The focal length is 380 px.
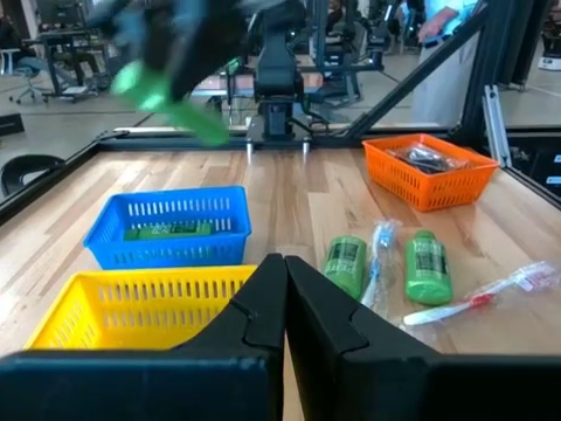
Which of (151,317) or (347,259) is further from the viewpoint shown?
(347,259)

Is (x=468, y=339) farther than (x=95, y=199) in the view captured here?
No

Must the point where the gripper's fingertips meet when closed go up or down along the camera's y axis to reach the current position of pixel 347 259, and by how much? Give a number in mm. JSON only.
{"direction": "down", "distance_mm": 27}

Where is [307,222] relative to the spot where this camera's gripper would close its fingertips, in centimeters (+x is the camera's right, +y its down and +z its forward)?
(3.4, -0.4, 39.4)

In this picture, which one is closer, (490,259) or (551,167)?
(490,259)

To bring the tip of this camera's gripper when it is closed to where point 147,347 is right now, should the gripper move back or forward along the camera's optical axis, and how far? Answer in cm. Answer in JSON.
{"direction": "forward", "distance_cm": 19.2}

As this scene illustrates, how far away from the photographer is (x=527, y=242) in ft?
1.503

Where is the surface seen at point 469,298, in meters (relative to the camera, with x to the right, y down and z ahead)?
(0.171, 0.081, 0.357)

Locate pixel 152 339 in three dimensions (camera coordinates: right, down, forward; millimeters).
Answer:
(-108, 109, 309)

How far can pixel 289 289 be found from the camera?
0.085 meters

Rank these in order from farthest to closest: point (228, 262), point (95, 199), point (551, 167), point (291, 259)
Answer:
point (551, 167) → point (95, 199) → point (228, 262) → point (291, 259)

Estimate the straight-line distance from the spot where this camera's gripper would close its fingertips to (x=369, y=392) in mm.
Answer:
61

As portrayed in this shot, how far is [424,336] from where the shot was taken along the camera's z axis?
0.323 m

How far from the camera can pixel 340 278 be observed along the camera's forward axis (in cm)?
35.1

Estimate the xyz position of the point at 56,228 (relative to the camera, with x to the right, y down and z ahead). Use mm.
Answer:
(-303, 24, 488)

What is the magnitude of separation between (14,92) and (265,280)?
18.230 feet

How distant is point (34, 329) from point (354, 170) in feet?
1.732

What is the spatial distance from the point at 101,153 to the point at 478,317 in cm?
74.4

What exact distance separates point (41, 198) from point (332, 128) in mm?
580

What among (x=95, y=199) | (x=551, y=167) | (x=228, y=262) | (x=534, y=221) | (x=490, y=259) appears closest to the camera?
(x=228, y=262)

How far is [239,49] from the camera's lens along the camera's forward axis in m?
0.288

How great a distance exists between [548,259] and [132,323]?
0.432 meters

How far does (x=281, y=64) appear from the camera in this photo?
2.202 ft

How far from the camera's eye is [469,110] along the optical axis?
29.67 inches

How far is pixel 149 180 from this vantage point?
644mm

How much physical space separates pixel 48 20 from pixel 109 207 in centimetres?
482.8

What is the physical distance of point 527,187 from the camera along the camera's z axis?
60.3cm
